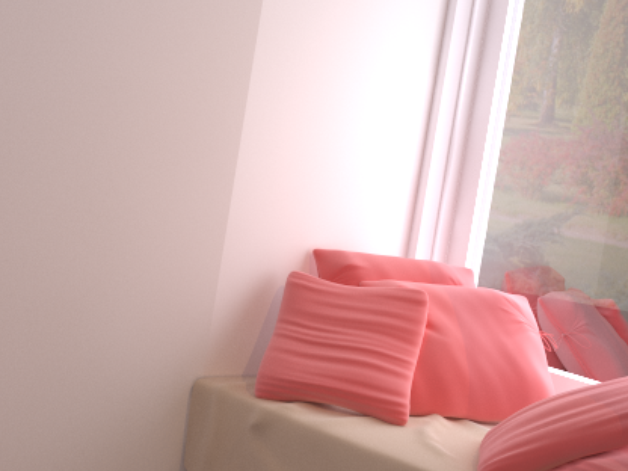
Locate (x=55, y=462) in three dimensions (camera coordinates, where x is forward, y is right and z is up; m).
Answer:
(2.90, -0.56, -0.49)

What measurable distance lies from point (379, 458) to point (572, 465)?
0.37 m

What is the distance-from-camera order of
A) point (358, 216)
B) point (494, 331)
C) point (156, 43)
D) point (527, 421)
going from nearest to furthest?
point (527, 421)
point (156, 43)
point (494, 331)
point (358, 216)

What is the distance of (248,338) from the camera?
3112 millimetres

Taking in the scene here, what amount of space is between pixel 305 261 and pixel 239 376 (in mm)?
315

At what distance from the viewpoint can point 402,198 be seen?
338 cm

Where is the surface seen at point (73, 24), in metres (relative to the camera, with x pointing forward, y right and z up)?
(2.77, -0.50, 0.44)

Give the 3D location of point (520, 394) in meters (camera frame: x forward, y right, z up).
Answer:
(3.01, 0.46, -0.36)

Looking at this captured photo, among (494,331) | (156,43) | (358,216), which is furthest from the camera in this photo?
(358,216)

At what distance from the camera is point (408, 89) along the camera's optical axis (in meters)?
3.33

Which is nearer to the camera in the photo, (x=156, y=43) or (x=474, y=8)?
(x=156, y=43)

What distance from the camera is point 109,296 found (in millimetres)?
2902

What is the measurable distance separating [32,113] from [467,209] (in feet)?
3.90

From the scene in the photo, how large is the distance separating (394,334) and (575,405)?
21.4 inches

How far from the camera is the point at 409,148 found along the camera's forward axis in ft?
11.0

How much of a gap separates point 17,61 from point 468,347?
1.17m

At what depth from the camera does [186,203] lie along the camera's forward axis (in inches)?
116

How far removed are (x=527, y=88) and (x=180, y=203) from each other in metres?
0.95

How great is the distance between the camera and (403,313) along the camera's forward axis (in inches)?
118

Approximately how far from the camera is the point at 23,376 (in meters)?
2.83

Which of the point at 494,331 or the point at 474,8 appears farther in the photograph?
the point at 474,8

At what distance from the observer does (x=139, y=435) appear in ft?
9.80

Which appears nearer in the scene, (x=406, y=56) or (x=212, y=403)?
(x=212, y=403)
